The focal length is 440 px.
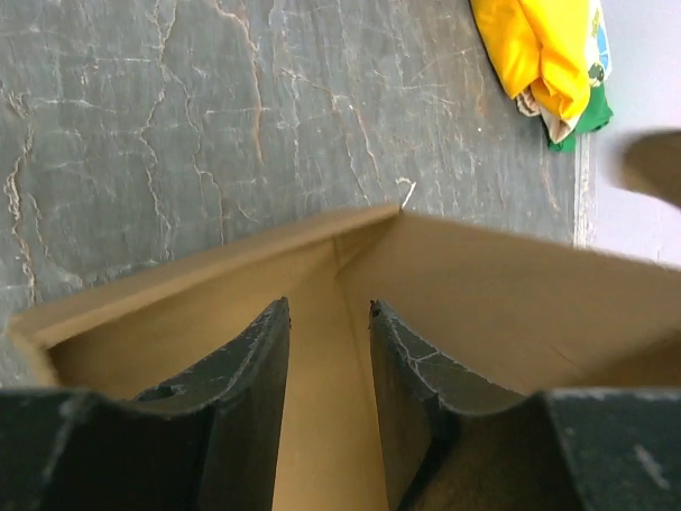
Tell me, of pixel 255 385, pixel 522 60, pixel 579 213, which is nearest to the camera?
pixel 255 385

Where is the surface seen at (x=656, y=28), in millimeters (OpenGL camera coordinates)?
(405, 290, -566)

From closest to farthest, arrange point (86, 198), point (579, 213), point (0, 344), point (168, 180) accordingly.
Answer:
point (0, 344) → point (86, 198) → point (168, 180) → point (579, 213)

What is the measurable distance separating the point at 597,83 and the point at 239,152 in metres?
0.476

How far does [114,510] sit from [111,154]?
0.198 m

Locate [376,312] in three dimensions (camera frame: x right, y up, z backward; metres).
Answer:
(0.011, -0.017, -0.132)

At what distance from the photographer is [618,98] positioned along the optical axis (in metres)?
0.592

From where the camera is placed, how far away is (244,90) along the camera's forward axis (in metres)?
0.249

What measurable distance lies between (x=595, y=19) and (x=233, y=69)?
0.433 m

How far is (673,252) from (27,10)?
659mm

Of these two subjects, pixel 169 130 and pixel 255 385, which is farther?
pixel 169 130

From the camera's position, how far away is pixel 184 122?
224 mm

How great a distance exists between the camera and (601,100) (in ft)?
1.842

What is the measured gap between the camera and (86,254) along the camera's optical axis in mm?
193

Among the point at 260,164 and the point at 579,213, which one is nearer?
the point at 260,164

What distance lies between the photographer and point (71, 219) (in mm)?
189

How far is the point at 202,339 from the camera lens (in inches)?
9.18

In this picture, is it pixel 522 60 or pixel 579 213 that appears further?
pixel 579 213

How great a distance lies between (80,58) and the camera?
0.191 m

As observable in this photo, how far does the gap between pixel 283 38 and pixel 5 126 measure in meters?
0.160

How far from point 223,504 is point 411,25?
1.225ft

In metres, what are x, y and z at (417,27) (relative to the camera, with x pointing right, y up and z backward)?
(0.064, 0.188, -0.363)

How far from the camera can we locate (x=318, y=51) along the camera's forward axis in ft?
0.942
